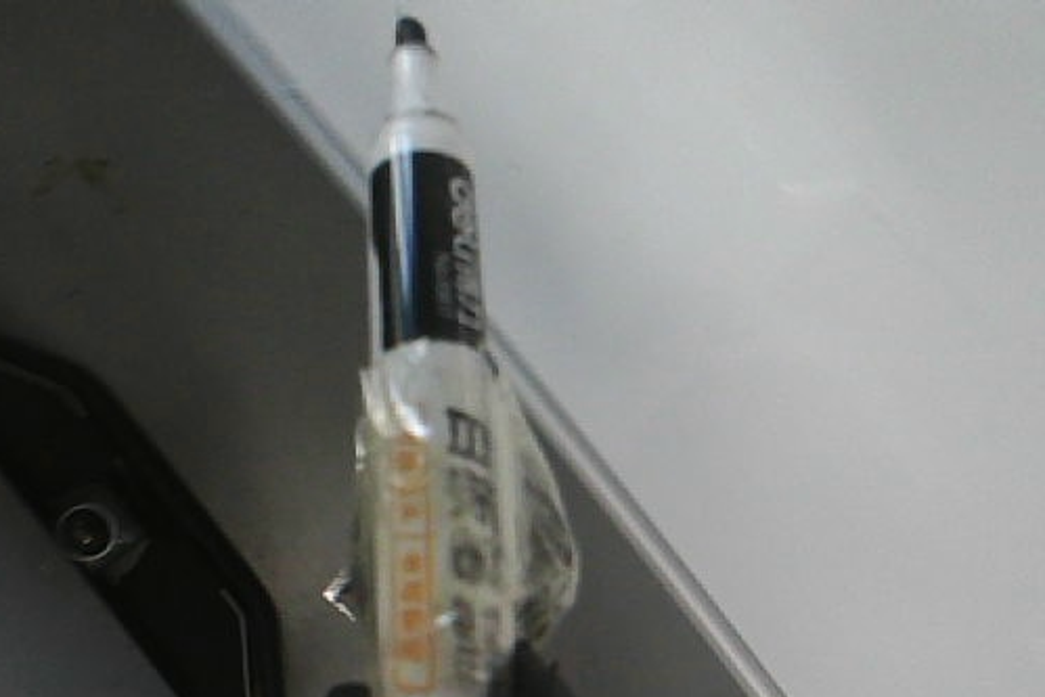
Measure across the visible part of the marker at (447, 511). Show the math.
Actual span ~ 1.8 cm
Opposite edges: (365, 513), (520, 510)
Apparent span = sqrt((520 - 365)**2 + (513 - 510)**2) = 155 px
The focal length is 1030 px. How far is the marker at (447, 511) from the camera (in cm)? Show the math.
Distance = focal length * actual span / apparent span = 1030 * 1.8 / 155 = 12.0 cm
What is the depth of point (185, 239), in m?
1.077
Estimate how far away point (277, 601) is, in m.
1.076
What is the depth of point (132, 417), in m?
1.067
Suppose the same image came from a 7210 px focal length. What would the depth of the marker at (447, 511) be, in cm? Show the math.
Distance = focal length * actual span / apparent span = 7210 * 1.8 / 155 = 83.7 cm
